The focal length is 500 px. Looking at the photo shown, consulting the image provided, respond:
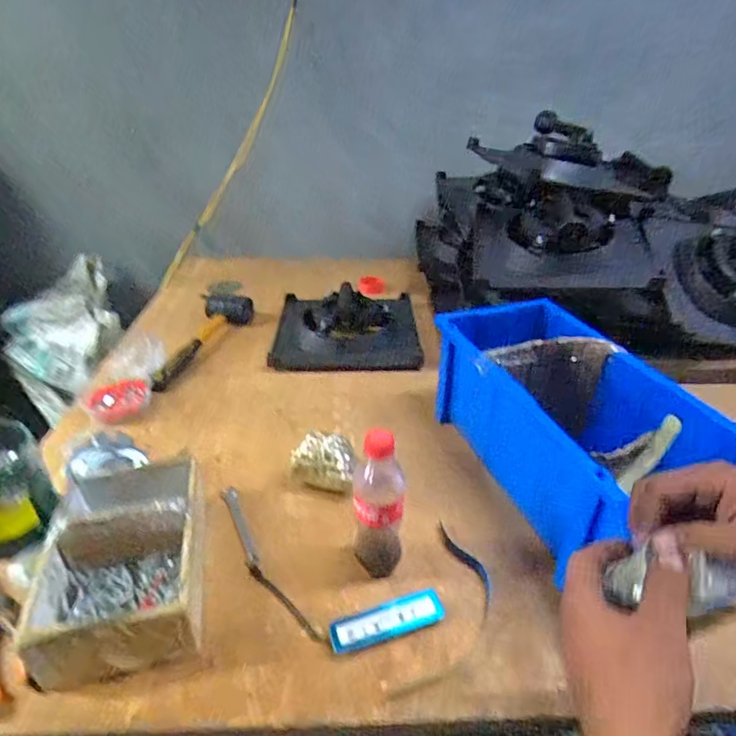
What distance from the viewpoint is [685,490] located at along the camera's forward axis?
34.4 cm

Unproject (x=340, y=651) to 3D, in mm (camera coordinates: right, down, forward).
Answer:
(-27, 279, 489)

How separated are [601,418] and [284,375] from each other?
1.717 feet

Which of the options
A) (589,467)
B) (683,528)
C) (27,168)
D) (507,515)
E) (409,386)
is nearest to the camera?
(683,528)

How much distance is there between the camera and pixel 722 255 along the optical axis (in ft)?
3.130

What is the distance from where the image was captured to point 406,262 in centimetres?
122.2

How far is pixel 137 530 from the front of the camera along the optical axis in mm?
531

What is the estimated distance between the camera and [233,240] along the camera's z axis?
146.5 cm

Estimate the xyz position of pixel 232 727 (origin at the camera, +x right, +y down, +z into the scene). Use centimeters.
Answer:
(-12.0, 31.9, 44.2)

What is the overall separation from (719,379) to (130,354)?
3.707 feet

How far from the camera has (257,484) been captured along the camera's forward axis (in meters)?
0.687

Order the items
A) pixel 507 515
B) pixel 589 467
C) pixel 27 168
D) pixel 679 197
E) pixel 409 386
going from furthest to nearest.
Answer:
pixel 679 197
pixel 27 168
pixel 409 386
pixel 507 515
pixel 589 467

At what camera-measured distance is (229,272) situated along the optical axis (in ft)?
4.420

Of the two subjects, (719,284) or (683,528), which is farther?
(719,284)

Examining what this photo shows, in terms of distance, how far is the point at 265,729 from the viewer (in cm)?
44.5

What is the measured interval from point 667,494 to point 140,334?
84.0 cm

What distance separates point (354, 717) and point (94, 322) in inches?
40.38

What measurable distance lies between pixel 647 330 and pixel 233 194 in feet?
3.302

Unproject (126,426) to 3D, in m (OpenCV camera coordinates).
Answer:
(-0.373, 0.091, 0.770)

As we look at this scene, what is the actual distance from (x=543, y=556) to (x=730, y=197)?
4.117 feet

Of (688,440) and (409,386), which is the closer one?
(688,440)

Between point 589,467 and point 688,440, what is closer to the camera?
point 589,467

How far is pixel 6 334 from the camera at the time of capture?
1.268 meters
